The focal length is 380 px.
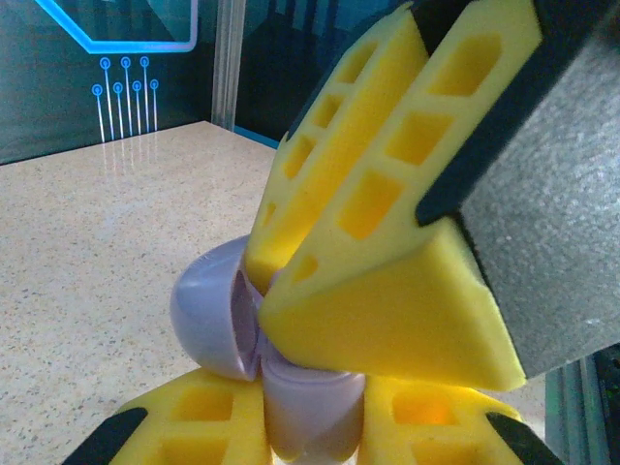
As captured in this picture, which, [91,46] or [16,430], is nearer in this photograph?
[16,430]

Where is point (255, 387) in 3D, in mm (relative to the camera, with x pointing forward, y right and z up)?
(68, -10, -28)

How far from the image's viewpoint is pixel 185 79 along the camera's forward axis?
73.5cm

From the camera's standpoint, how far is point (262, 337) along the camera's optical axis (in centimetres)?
7.7

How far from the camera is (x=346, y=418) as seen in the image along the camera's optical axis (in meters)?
0.066

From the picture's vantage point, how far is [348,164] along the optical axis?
7.7 cm

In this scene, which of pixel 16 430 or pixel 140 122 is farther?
pixel 140 122

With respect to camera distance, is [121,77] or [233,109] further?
[233,109]

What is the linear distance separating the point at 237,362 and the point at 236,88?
829 millimetres

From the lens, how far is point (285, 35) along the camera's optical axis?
0.719 m

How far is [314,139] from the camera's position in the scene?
0.271 feet

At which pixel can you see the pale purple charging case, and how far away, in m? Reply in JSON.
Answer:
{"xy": [310, 407], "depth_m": 0.064}

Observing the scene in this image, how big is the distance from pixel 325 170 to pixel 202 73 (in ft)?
2.586

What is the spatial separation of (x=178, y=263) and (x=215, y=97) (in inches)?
20.39

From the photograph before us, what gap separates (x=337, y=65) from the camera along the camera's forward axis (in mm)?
89

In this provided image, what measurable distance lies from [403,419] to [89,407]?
27.9 centimetres

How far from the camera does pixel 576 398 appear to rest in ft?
1.220

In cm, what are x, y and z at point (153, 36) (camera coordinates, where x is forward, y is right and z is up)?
(63.8, -26.7, 33.4)
